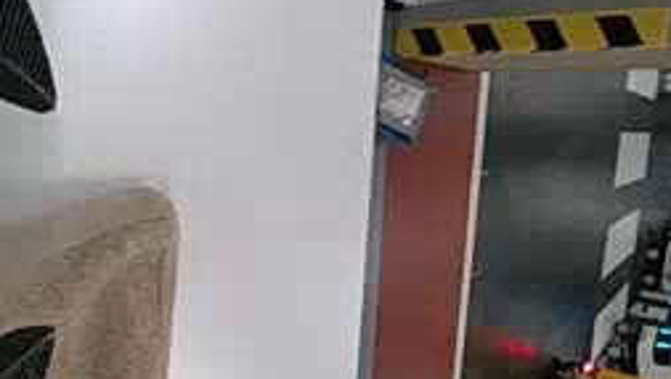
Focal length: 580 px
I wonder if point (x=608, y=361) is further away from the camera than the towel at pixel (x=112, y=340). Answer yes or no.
yes

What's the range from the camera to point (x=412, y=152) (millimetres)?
2286 millimetres

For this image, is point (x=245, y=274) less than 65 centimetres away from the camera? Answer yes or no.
yes

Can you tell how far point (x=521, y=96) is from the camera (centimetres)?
331.4 centimetres

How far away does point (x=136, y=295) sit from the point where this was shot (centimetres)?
24.5 centimetres

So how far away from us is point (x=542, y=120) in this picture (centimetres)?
372.5 centimetres

